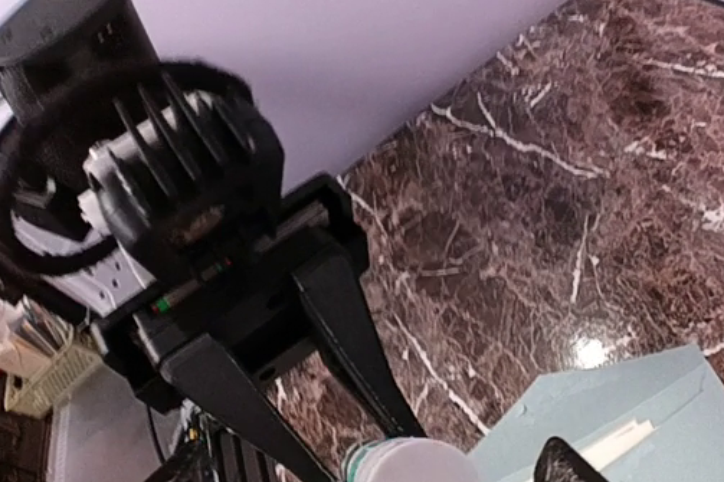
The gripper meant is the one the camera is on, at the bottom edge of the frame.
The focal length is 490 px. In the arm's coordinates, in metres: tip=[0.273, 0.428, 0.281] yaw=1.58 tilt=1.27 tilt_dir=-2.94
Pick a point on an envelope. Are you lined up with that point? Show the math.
Envelope: pixel (697, 475)
Going straight down, the gripper lands at: (374, 467)
Gap right in the image ≈ 0.081 m
Gap up in the image ≈ 0.020 m
Image right, in the arm's axes = (cos(yaw), sin(yaw)) = (cos(1.58), sin(1.58)) = (-0.009, 1.000)
Image up, in the arm's axes = (-sin(yaw), cos(yaw)) = (-1.000, -0.009)
Move = gap right × image right + gap up × image up = 0.081 × (-0.009, 1.000) + 0.020 × (-1.000, -0.009) = (-0.021, 0.081) m
Goal = tip + move = (0.273, 0.428) + (-0.021, 0.081) = (0.252, 0.509) m
Distance to move = √((-0.021)² + 0.081²) = 0.084 m
Lined up (within 0.02 m)? 0.084 ≥ 0.02, so no
